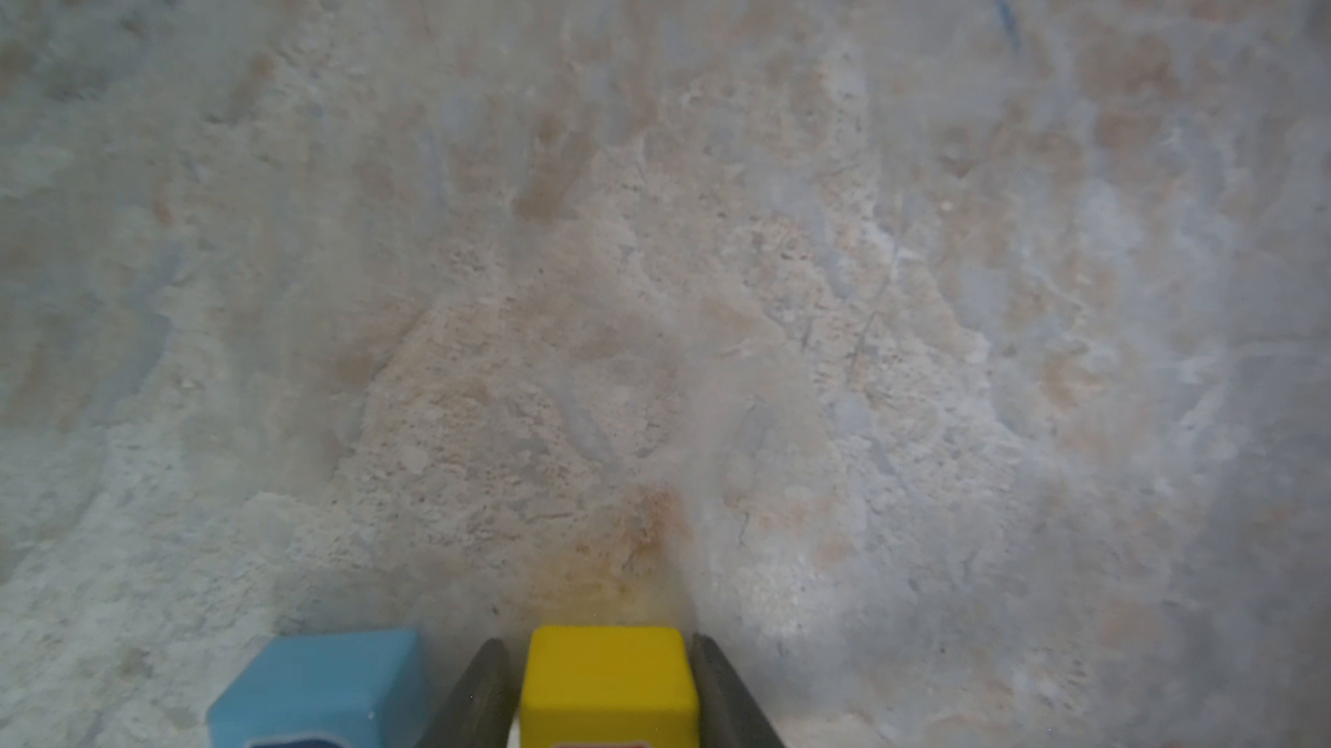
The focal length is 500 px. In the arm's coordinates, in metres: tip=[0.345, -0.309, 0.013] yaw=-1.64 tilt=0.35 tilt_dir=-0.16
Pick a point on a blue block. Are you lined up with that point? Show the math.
Blue block: pixel (320, 718)
Where the gripper would land: (607, 649)
Offset right in the image ≈ -0.046 m
Offset up in the image ≈ 0.001 m
Image right, in the arm's axes = (cos(yaw), sin(yaw)) = (cos(-1.64), sin(-1.64)) = (-0.069, -0.998)
Image up, in the arm's axes = (-sin(yaw), cos(yaw)) = (0.998, -0.069)
Move = offset right × image right + offset up × image up = -0.046 × (-0.069, -0.998) + 0.001 × (0.998, -0.069) = (0.004, 0.046) m
New position = tip + move = (0.345, -0.309) + (0.004, 0.046) = (0.349, -0.263) m
Distance to move = √(0.004² + 0.046²) = 0.046 m
Lined up (within 0.02 m)? 0.046 ≥ 0.02, so no
